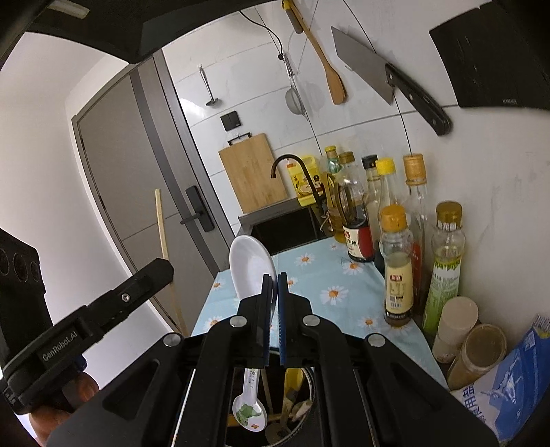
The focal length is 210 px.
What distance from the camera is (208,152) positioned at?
1042 millimetres

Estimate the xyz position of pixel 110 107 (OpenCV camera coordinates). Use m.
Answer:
(-1.090, -0.807, 0.918)

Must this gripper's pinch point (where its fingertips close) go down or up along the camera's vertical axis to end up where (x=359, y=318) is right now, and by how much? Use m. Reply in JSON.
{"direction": "down", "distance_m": 0.127}

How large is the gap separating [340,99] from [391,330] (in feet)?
1.68

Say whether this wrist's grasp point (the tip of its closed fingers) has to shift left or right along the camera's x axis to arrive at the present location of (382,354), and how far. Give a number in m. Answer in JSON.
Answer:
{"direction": "right", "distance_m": 0.038}

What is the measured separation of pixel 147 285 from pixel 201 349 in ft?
0.23

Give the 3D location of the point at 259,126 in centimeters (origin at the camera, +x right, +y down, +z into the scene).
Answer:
(-7.0, -51.5, 98.4)

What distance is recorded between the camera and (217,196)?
1137mm

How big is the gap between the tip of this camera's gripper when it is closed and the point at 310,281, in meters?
0.39

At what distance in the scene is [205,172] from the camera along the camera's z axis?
1.09 metres

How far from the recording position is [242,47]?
0.81 m

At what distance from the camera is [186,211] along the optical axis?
118.4 centimetres

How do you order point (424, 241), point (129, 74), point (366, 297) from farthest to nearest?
point (129, 74) → point (366, 297) → point (424, 241)

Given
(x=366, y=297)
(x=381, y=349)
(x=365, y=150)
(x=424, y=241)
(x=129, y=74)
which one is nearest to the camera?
(x=381, y=349)

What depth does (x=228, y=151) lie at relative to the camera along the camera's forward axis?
1.02 meters

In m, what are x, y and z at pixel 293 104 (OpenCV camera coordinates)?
(0.092, -0.554, 0.825)

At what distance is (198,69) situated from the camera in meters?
0.86

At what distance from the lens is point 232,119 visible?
3.184 feet

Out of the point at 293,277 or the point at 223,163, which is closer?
the point at 293,277

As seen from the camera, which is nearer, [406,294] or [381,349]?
[381,349]

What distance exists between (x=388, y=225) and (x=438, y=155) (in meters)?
0.12

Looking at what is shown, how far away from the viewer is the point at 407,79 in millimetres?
173

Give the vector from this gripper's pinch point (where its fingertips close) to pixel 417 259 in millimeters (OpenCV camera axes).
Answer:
(202, 7, 115)

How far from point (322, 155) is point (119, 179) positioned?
1278 millimetres

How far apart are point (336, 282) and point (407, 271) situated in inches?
8.91

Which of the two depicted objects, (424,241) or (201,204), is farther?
(201,204)

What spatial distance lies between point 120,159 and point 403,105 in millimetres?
1471
